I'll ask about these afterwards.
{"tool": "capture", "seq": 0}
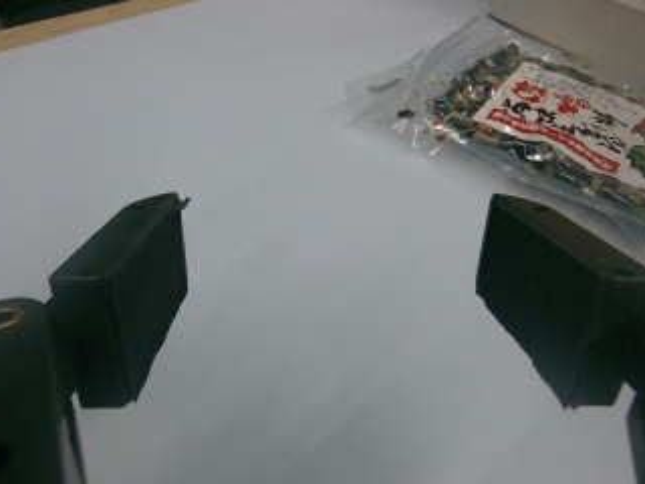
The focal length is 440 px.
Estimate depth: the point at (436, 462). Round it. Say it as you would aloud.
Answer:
sixteen centimetres
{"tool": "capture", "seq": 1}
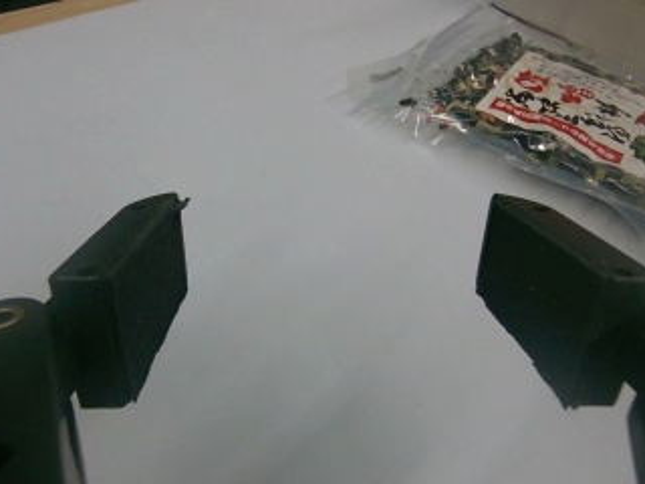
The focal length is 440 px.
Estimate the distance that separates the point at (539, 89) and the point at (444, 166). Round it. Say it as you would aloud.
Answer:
ten centimetres
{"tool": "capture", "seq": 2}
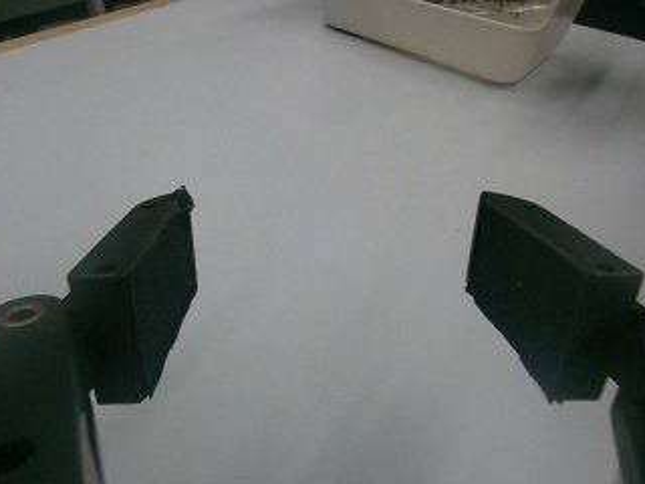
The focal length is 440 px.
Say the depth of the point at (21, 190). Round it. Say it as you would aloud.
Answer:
twenty-five centimetres
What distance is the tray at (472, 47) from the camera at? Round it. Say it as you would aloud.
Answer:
thirty-eight centimetres
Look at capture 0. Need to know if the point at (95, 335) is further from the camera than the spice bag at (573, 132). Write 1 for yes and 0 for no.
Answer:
0
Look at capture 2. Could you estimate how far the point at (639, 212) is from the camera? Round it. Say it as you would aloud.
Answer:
twenty-eight centimetres
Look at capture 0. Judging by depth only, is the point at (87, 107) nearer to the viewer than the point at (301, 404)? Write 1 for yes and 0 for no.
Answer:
0
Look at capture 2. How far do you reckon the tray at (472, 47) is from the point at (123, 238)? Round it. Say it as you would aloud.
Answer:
thirty-eight centimetres
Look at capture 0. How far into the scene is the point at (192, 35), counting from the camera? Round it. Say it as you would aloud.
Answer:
thirty-four centimetres
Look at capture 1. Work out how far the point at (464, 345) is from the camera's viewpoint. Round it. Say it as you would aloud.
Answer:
eighteen centimetres
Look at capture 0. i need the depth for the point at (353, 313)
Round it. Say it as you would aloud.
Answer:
nineteen centimetres
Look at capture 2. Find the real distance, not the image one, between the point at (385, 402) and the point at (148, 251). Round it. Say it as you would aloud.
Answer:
thirteen centimetres
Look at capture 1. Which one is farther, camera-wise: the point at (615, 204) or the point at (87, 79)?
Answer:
the point at (87, 79)
